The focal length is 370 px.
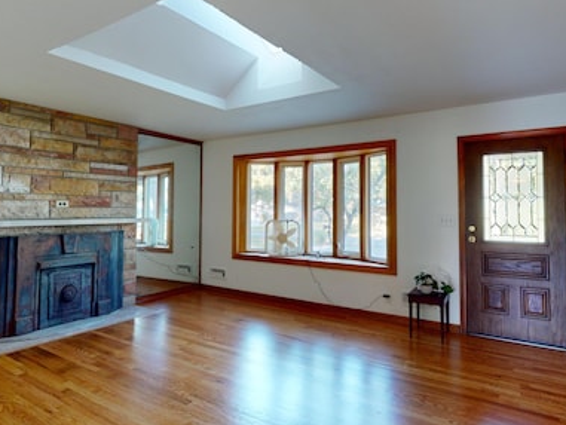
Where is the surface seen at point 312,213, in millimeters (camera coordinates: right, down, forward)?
(454, 0, 5241)

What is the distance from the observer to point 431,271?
12.4ft

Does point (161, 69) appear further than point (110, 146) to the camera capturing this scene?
No

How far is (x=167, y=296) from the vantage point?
5537mm

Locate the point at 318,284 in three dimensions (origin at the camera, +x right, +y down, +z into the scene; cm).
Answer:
(48, 89, 468)

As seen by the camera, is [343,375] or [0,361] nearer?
[343,375]

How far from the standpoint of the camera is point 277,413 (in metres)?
2.34

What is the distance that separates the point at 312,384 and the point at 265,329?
132 cm

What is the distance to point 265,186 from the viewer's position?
562 centimetres

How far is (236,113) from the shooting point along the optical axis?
4.23 metres

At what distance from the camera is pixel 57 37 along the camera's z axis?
98.4 inches

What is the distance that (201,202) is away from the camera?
19.8 feet

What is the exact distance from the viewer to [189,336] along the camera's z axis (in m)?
3.82

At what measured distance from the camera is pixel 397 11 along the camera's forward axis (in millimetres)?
1891

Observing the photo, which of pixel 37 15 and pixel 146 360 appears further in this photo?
pixel 146 360

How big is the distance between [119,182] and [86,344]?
198cm

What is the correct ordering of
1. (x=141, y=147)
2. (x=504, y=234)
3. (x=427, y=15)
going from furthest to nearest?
(x=141, y=147), (x=504, y=234), (x=427, y=15)

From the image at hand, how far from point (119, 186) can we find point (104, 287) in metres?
1.21

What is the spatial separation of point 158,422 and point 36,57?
2.54 m

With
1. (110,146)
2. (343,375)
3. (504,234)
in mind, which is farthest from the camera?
(110,146)

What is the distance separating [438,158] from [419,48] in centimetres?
168

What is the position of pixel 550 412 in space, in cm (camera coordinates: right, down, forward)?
(166, 123, 215)

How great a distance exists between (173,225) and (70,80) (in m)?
3.18
